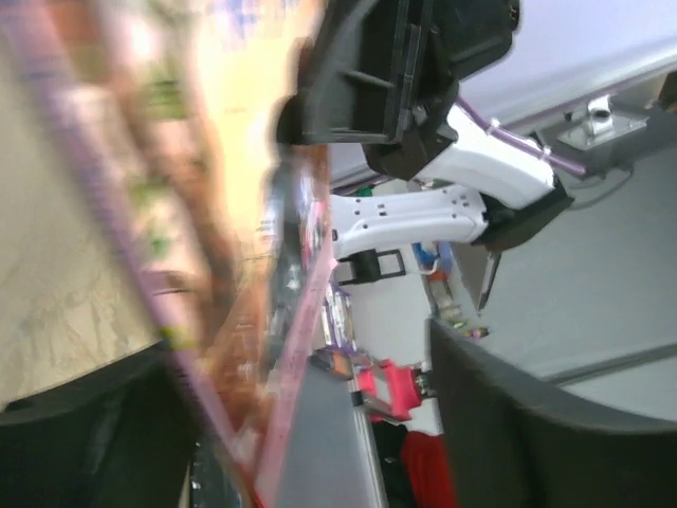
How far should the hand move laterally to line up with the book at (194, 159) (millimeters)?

Left: 24 mm

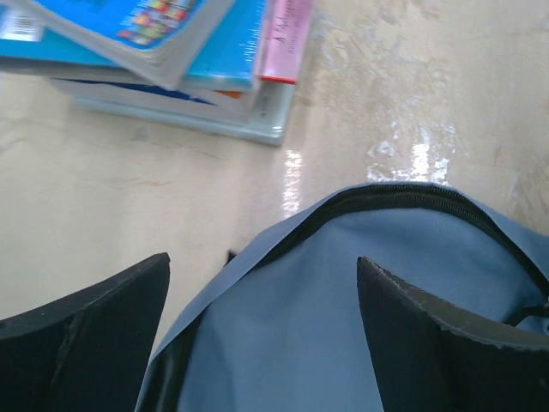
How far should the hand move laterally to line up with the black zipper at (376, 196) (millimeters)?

Right: 69 mm

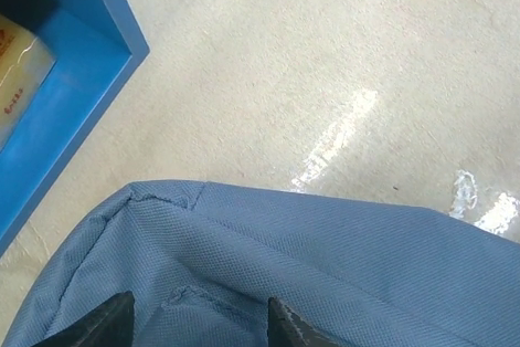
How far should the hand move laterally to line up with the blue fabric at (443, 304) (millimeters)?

Right: 91 mm

